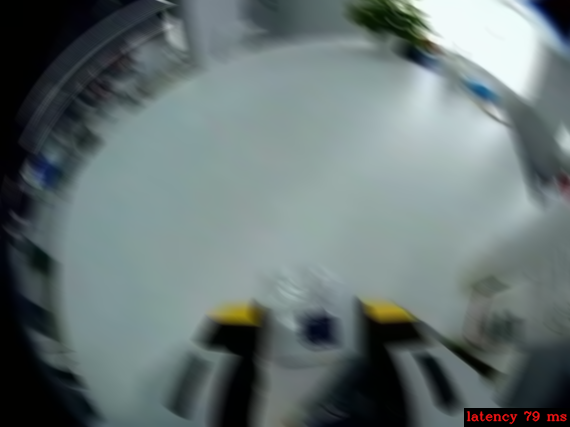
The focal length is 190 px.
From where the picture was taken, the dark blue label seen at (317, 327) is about 11 cm away.
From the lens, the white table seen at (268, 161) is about 20 cm away.
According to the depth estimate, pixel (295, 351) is 10 cm from the camera.
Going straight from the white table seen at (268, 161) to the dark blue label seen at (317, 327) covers 16 cm.
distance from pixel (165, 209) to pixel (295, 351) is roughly 19 cm
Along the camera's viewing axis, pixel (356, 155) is 19 cm out.
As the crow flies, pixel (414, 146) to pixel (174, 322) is 32 cm.
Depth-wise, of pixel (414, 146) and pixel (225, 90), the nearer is pixel (414, 146).
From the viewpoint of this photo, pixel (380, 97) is 28 cm away.
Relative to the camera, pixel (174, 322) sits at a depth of 12 cm.
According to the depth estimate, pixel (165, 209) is 18 cm from the camera.
